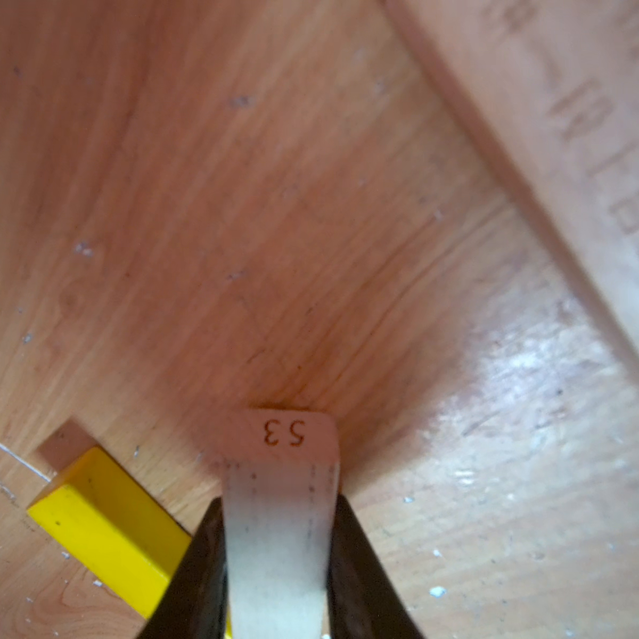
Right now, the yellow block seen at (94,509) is 5.5 cm from the gripper tips.
